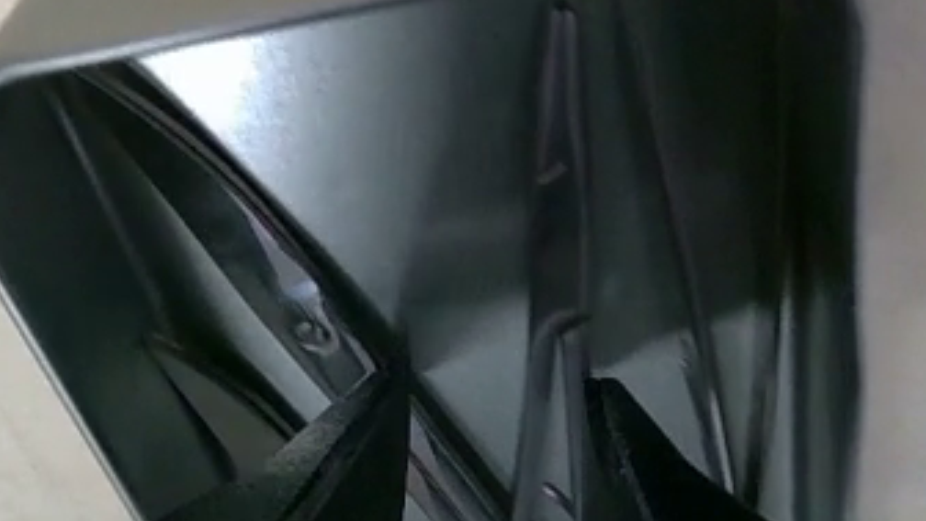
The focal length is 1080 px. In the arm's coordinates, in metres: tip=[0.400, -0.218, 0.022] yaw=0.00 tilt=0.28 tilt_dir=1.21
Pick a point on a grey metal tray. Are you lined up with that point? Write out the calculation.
Grey metal tray: pixel (282, 56)
Spot straight below the gripper: (487, 361)
Offset right in the image ≈ -0.023 m
Offset up in the image ≈ 0.049 m
Image right, in the arm's axes = (cos(yaw), sin(yaw)) = (cos(0.00), sin(0.00)) = (1.000, 0.000)
Image up, in the arm's axes = (-sin(yaw), cos(yaw)) = (0.000, 1.000)
Move = offset right × image right + offset up × image up = -0.023 × (1.000, 0.000) + 0.049 × (0.000, 1.000) = (-0.023, 0.049) m
Target = tip + move = (0.400, -0.218) + (-0.023, 0.049) = (0.377, -0.169) m
Distance to move = √((-0.023)² + 0.049²) = 0.054 m
Lined up (within 0.02 m)? 0.054 ≥ 0.02, so no
